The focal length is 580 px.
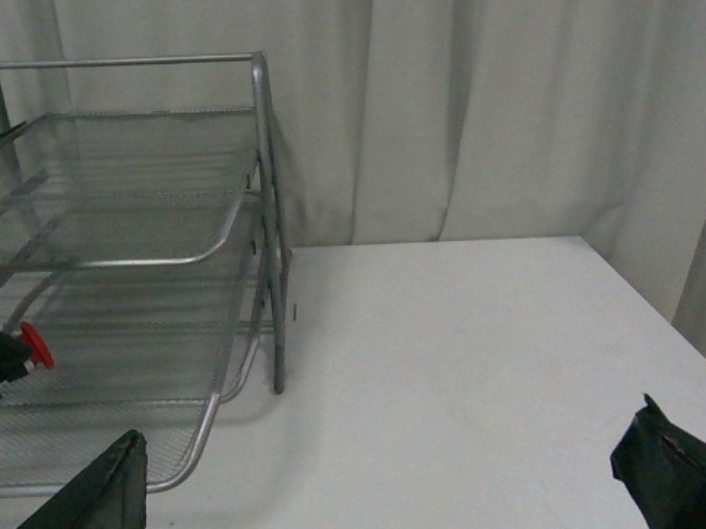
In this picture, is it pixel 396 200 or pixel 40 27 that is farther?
pixel 396 200

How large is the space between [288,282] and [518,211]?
312 mm

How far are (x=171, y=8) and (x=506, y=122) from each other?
0.39 meters

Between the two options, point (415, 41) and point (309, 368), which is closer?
point (309, 368)

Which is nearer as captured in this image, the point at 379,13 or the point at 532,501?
the point at 532,501

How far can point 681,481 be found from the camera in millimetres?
86

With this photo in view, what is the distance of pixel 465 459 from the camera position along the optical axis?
448mm

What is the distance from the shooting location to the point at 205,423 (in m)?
0.33

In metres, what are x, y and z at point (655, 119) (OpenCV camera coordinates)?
(0.347, -0.166, 0.701)

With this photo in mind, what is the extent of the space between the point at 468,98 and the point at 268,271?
32.5 centimetres

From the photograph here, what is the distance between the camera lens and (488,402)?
509 mm

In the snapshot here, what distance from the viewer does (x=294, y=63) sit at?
25.43 inches

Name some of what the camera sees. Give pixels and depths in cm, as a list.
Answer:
- white table (461, 382): 53.4 cm

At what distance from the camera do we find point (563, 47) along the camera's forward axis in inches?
26.17

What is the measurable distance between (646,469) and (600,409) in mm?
449

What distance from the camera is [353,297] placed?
2.177ft

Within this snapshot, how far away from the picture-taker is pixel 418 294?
2.204 feet

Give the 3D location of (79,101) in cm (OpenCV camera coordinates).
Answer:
(-30.0, -17.9, 62.9)
